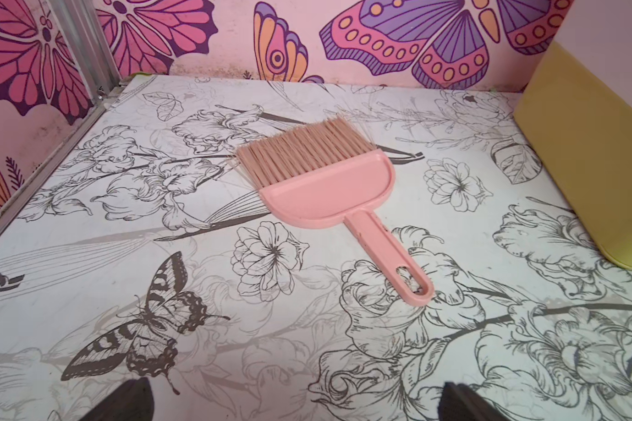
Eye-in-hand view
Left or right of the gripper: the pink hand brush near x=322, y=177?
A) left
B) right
B
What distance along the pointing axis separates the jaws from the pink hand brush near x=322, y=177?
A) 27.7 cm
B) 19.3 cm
B
